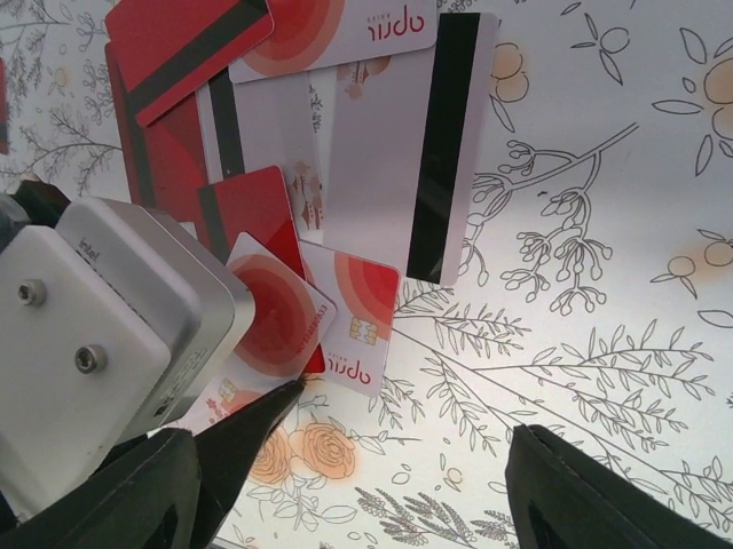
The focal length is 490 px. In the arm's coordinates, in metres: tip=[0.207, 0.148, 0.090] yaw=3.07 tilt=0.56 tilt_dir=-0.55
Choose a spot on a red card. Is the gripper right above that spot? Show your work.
Red card: pixel (179, 39)
Going straight down, the gripper lands at: (481, 334)
Gap right in the image: about -0.127 m
Gap up in the image: about 0.111 m
Image right, in the arm's axes = (cos(yaw), sin(yaw)) = (cos(3.07), sin(3.07)) = (-0.997, 0.072)
Image up, in the arm's axes = (-sin(yaw), cos(yaw)) = (-0.072, -0.997)
Move = gap right * image right + gap up * image up = -0.127 * (-0.997, 0.072) + 0.111 * (-0.072, -0.997) = (0.119, -0.120) m
Goal = tip + move = (0.207, 0.148) + (0.119, -0.120) = (0.326, 0.028) m
Length of the move = sqrt(0.119^2 + (-0.120)^2) = 0.169 m
Lined up (within 0.02 m)? 0.169 >= 0.02, so no
